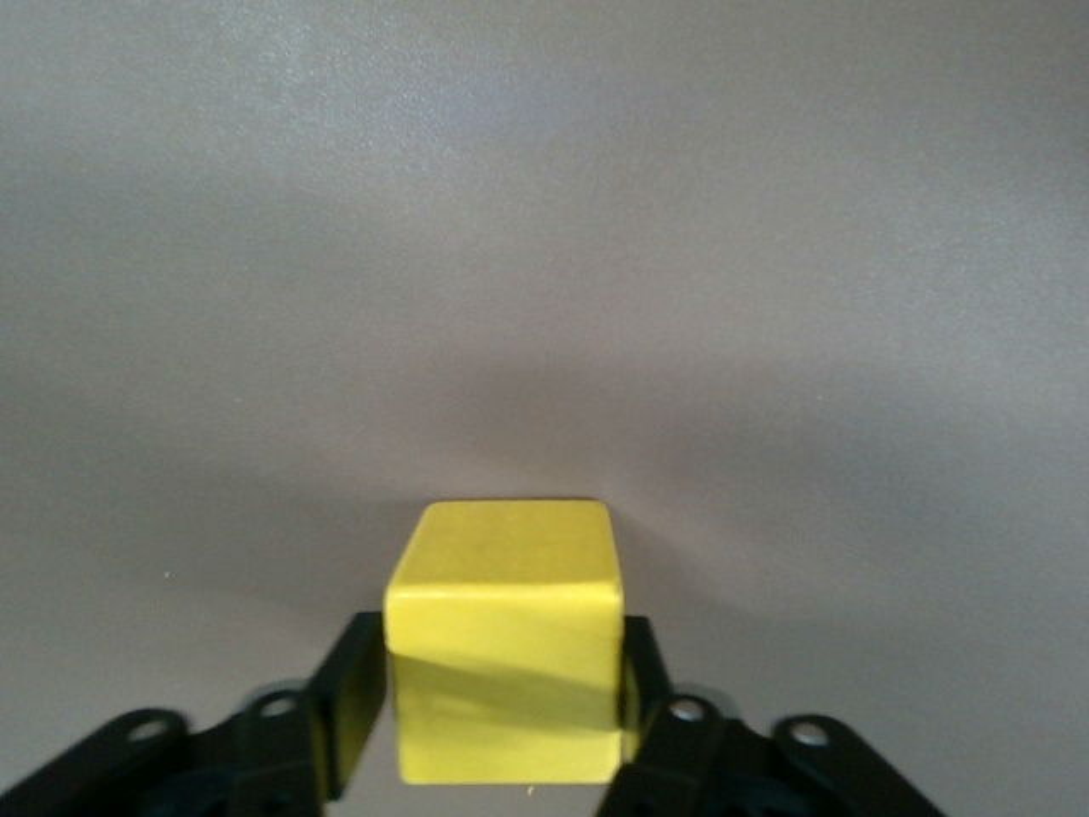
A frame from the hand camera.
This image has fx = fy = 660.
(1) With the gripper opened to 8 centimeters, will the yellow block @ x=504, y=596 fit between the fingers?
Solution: yes
